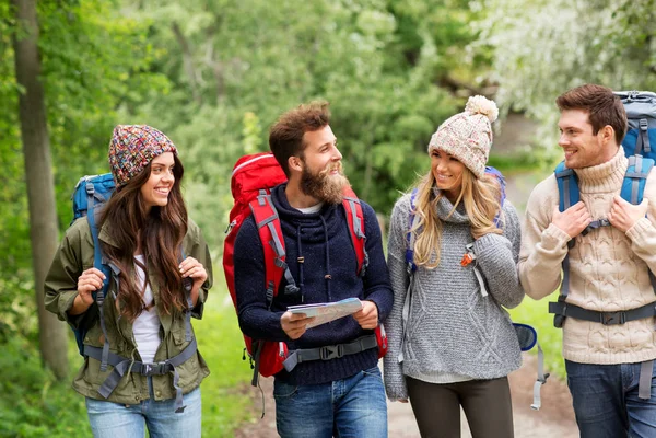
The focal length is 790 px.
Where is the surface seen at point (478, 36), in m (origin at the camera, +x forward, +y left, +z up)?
(27.58, -5.22, 6.32)

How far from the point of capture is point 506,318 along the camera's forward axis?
378cm

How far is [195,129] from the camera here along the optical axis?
771 inches

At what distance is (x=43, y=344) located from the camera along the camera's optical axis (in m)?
9.13

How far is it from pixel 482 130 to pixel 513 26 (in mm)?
12183

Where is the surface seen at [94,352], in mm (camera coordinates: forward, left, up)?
(3600, 1057, -602)

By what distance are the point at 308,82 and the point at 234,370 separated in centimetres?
1283

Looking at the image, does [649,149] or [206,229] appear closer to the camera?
[649,149]

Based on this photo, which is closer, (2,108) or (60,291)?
(60,291)

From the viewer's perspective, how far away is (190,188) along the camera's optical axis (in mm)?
17672

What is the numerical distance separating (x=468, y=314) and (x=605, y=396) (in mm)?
711

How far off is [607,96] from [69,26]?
694 cm

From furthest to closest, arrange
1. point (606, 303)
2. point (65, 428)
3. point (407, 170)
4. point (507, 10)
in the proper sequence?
1. point (407, 170)
2. point (507, 10)
3. point (65, 428)
4. point (606, 303)

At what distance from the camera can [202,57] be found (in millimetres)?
21109

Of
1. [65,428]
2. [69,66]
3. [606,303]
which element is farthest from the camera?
[69,66]

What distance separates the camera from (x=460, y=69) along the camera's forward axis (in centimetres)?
2831

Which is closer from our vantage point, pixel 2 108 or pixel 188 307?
pixel 188 307

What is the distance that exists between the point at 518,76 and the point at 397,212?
36.1ft

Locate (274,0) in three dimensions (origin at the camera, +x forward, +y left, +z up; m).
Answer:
(19.80, 1.32, 5.43)

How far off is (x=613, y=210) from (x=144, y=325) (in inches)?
85.0

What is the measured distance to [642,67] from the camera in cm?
1058

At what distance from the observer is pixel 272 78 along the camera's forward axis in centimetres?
2023

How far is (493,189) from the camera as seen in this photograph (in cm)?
376
